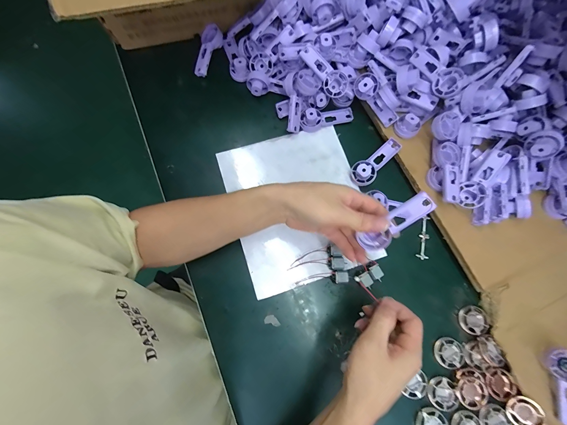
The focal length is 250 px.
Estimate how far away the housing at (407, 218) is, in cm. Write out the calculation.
Opposite edges: (361, 246), (432, 200)
Actual size ≈ 10.0 cm
Apparent size = √((432 − 361)² + (246 − 200)²) = 85 px
Depth = focal length × actual size / apparent size = 250 × 10.0 / 85 = 29.4 cm
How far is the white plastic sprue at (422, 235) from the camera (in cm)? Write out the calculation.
Opposite edges: (423, 217), (423, 260)
Actual size ≈ 6.8 cm
Apparent size = 260 − 217 = 43 px
Depth = focal length × actual size / apparent size = 250 × 6.8 / 43 = 39.5 cm
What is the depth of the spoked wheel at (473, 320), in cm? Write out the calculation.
Opposite edges: (457, 320), (488, 320)
Actual size ≈ 4.5 cm
Apparent size = 488 − 457 = 31 px
Depth = focal length × actual size / apparent size = 250 × 4.5 / 31 = 36.3 cm
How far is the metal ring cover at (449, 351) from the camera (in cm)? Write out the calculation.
Opposite edges: (449, 337), (449, 369)
Actual size ≈ 4.6 cm
Apparent size = 369 − 337 = 32 px
Depth = focal length × actual size / apparent size = 250 × 4.6 / 32 = 35.9 cm
